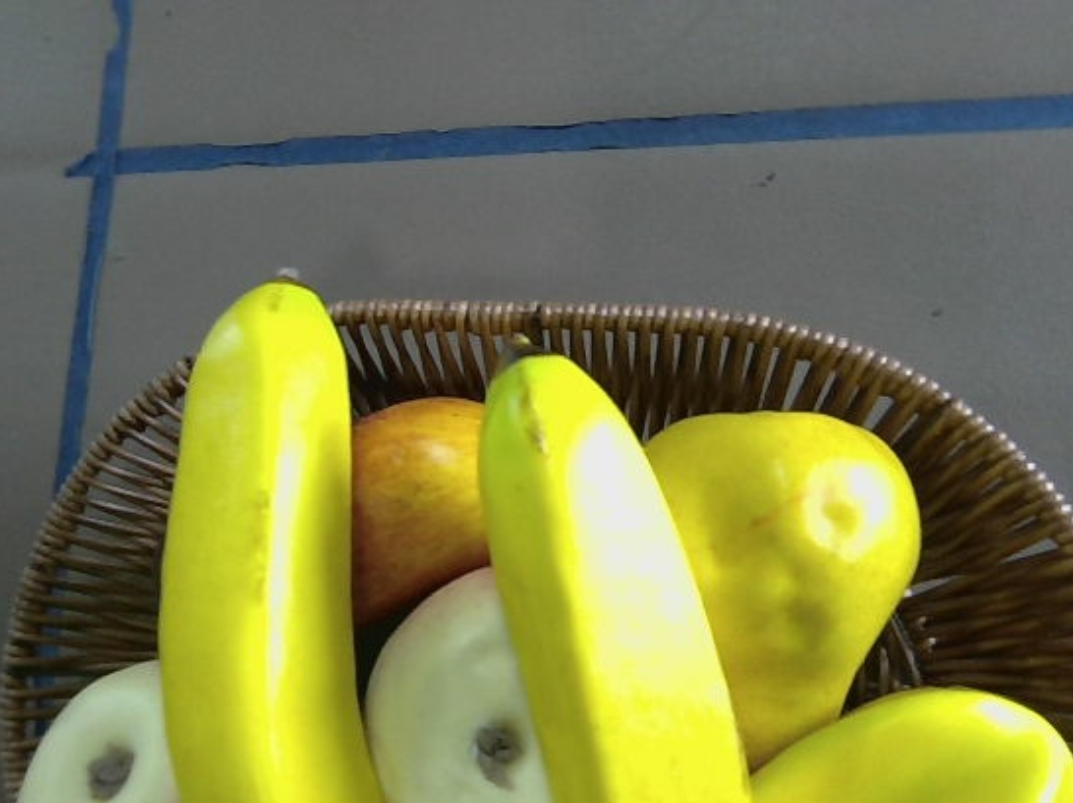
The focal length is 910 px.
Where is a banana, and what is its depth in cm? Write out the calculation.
Pixel: (627, 697)
Edge pixels: (521, 671), (709, 633)
Span in the image = sqrt((709 - 521)**2 + (671 - 633)**2) = 192 px
True span ~ 3.8 cm
Distance from the camera = focal length * true span / span in the image = 910 * 3.8 / 192 = 18.0 cm
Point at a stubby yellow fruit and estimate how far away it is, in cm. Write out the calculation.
Pixel: (794, 509)
Edge pixels: (760, 412), (850, 682)
Span in the image = sqrt((850 - 760)**2 + (682 - 412)**2) = 285 px
True span ~ 6.5 cm
Distance from the camera = focal length * true span / span in the image = 910 * 6.5 / 285 = 20.8 cm
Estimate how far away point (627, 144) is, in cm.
29.6
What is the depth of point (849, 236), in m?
0.276
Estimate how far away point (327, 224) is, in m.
0.320
